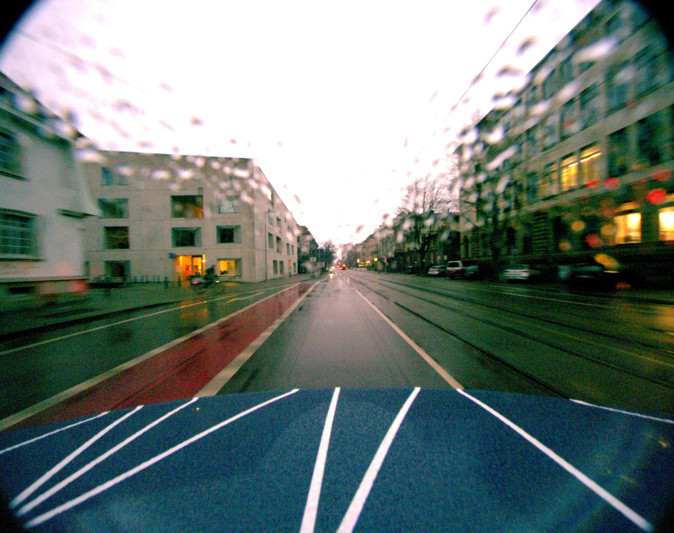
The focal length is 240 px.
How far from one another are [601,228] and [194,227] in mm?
35958

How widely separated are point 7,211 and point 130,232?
1966 centimetres

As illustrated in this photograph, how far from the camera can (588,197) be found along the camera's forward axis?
59.0 ft

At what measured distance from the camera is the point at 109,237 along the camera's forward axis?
26.4 metres

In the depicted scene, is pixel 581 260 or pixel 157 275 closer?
pixel 581 260

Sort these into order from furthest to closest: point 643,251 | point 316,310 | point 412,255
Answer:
point 412,255 → point 643,251 → point 316,310

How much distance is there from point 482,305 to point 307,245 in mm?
58751

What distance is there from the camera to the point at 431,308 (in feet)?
31.3

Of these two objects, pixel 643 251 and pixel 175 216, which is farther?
pixel 175 216

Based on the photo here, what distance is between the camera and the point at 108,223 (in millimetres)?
25783

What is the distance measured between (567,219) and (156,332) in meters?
28.0

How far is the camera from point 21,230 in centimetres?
956

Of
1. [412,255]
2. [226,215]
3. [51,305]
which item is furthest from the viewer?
[412,255]

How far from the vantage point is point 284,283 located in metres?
27.0

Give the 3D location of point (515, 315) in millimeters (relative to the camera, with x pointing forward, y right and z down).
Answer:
(7957, 5966, 1544)

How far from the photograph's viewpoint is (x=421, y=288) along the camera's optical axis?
17.8 meters

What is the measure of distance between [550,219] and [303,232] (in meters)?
53.3

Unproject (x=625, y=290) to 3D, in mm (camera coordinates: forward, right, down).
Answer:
(13935, 16928, 1269)

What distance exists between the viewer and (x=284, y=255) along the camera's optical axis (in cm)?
4003

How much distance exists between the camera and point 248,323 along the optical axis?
7412mm

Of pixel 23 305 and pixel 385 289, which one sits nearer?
pixel 23 305

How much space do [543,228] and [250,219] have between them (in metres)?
28.9

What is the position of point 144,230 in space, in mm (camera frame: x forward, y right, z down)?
(25838, -21124, -4164)
